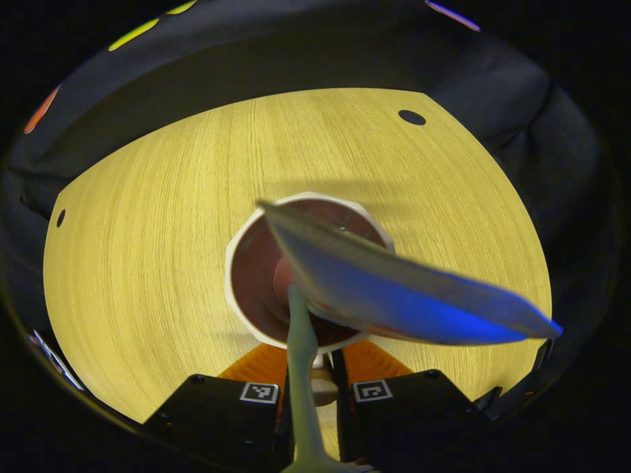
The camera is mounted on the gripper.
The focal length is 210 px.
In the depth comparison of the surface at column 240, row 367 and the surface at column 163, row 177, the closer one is the surface at column 240, row 367.
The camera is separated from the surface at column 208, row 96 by 10 inches.
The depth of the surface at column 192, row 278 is 9 inches.
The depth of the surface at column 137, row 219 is 10 inches.
